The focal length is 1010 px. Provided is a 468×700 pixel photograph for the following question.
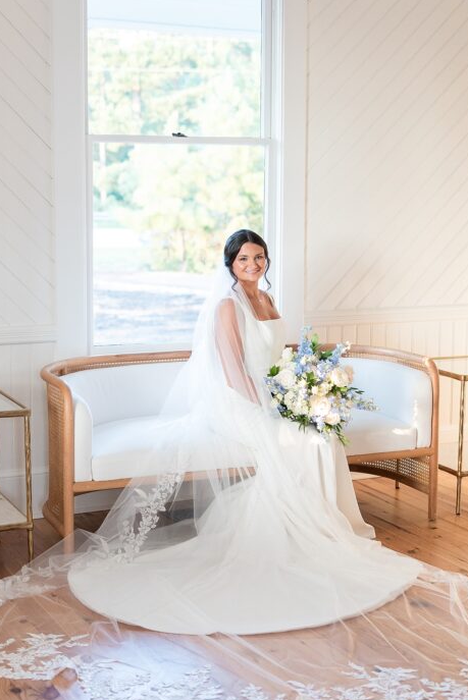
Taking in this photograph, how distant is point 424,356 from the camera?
5395 millimetres

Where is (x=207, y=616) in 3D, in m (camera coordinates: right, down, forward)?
(-0.09, 0.95, 3.62)

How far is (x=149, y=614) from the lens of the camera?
12.0ft

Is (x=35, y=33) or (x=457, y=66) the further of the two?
(x=457, y=66)

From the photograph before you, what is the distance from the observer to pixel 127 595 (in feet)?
12.5

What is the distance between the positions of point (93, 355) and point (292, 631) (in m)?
1.99

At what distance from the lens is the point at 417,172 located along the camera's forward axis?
5.66 metres

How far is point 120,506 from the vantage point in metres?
4.24

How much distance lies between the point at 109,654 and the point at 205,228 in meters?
2.50

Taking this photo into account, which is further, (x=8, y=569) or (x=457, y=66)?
(x=457, y=66)

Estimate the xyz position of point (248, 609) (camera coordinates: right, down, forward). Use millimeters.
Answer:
(51, 935, 3670)

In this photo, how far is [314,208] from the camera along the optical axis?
5409 mm

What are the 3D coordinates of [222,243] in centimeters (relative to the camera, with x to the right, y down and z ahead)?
(-6, -56, 530)

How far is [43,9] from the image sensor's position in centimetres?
471

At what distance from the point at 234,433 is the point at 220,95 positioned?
1918 millimetres

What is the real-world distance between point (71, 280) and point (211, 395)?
1057 mm

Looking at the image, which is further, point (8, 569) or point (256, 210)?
point (256, 210)

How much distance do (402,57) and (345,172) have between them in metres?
0.72

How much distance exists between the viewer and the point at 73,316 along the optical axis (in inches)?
195

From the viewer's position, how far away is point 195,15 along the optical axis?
507 centimetres

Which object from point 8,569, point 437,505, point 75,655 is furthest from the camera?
point 437,505

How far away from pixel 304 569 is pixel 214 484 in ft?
1.70

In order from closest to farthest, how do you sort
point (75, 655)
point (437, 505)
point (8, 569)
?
1. point (75, 655)
2. point (8, 569)
3. point (437, 505)
